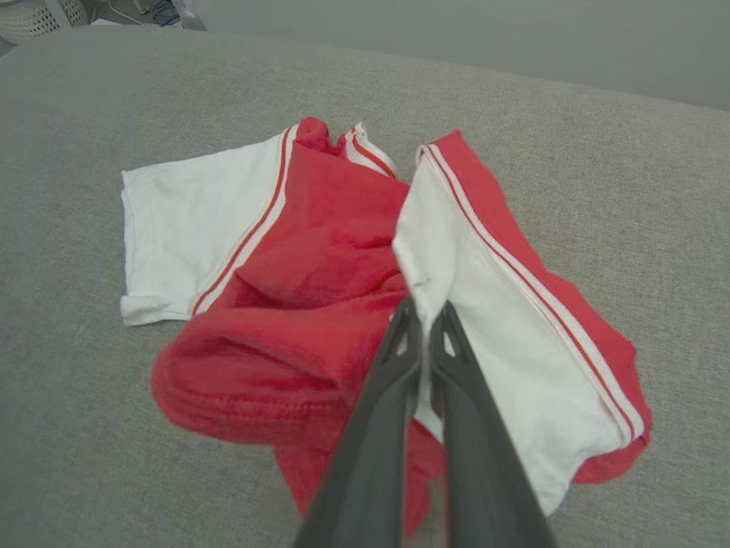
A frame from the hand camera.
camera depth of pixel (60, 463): 216mm
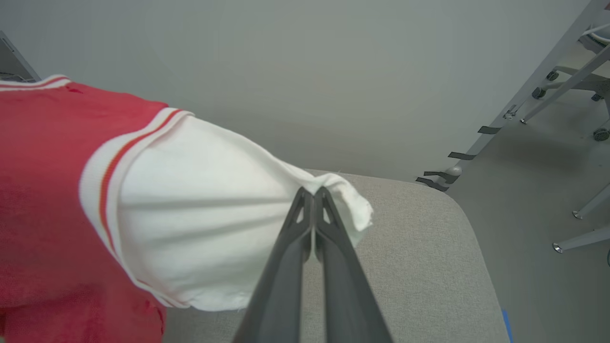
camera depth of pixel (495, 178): 1032mm
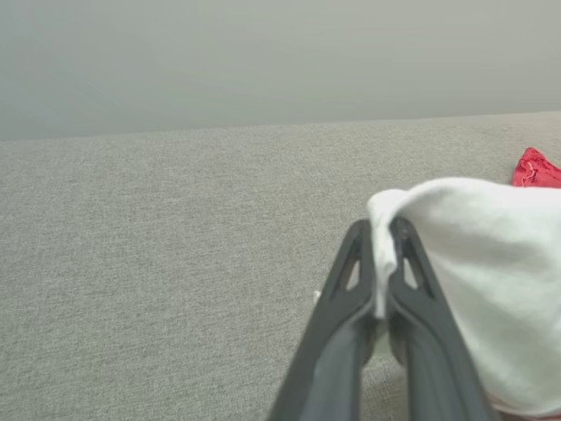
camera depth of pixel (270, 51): 639mm
